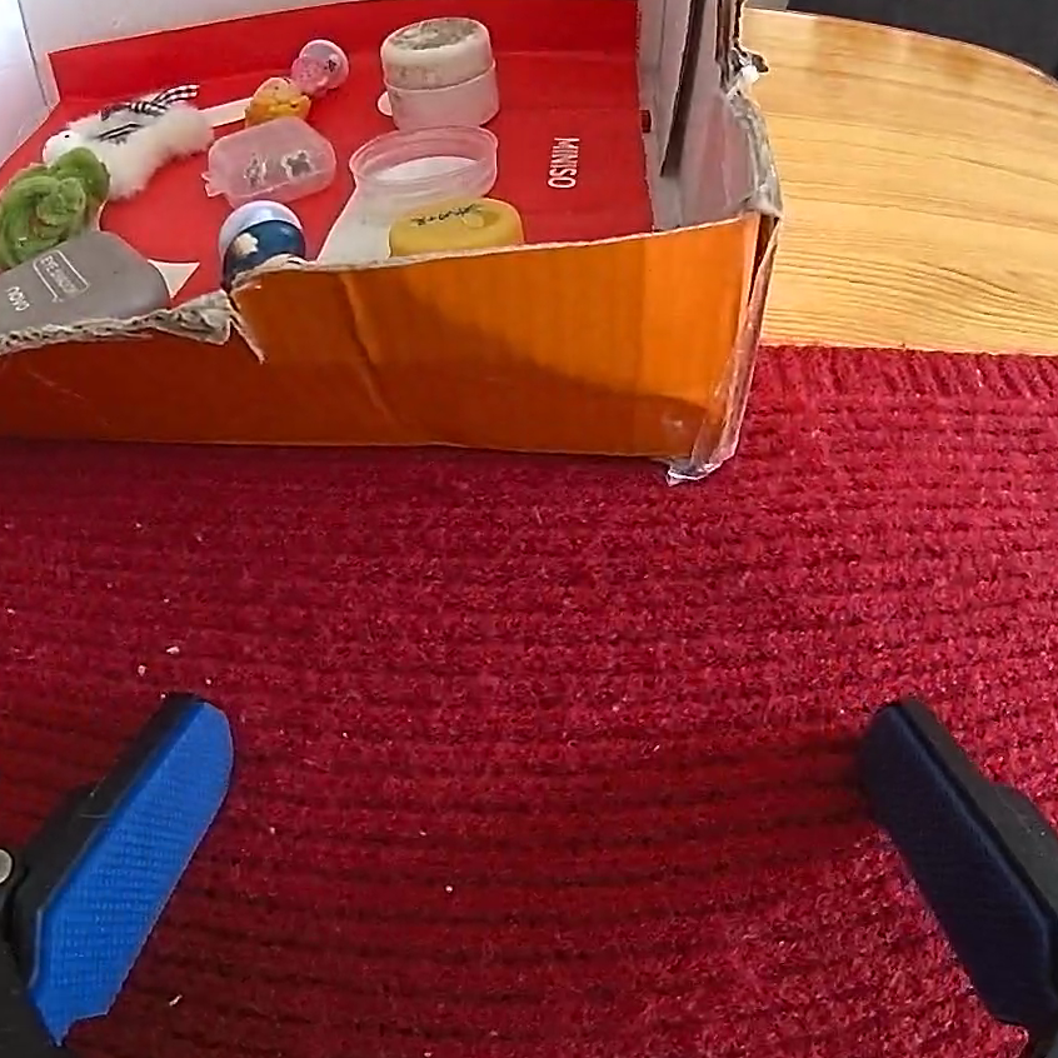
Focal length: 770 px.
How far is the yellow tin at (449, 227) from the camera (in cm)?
16.8
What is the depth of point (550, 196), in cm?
19.7
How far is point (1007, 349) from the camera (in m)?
0.175
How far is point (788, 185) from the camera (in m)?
0.224
